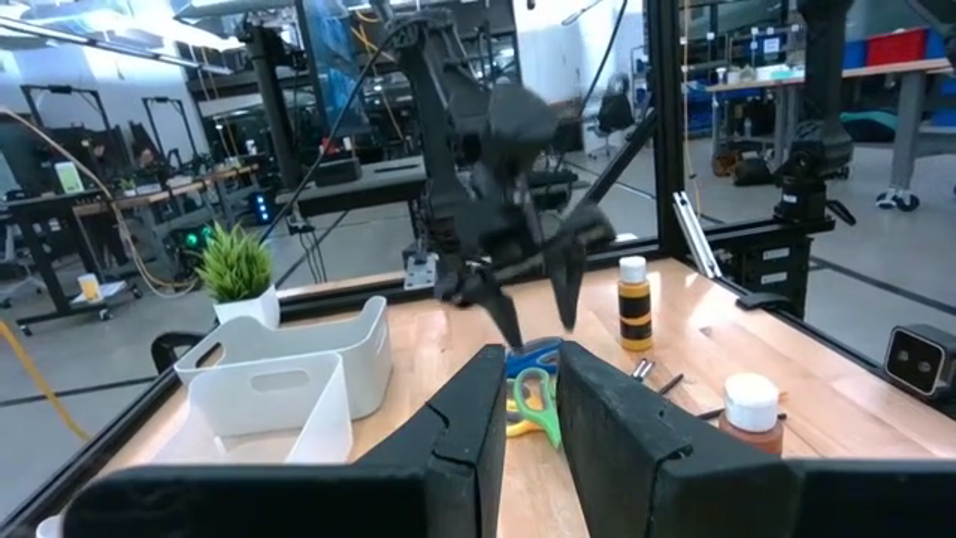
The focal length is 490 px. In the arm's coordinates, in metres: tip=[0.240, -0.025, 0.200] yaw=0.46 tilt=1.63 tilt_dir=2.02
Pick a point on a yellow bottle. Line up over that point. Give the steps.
Yellow bottle: pixel (632, 286)
Spot straight below the gripper: below the image
Error right in the image ≈ 0.127 m
Error up in the image ≈ 0.381 m
Image right, in the arm's axes = (cos(yaw), sin(yaw)) = (cos(0.46), sin(0.46)) = (0.896, 0.444)
Image up, in the arm's axes = (-sin(yaw), cos(yaw)) = (-0.444, 0.896)
Move = error right · image right + error up · image up = 0.127 · (0.896, 0.444) + 0.381 · (-0.444, 0.896) = (-0.055, 0.398) m
Goal = tip + move = (0.240, -0.025) + (-0.055, 0.398) = (0.185, 0.373) m
Distance to move = √((-0.055)² + 0.398²) = 0.402 m
Already lined up (within 0.02 m)? 0.402 ≥ 0.02, so no
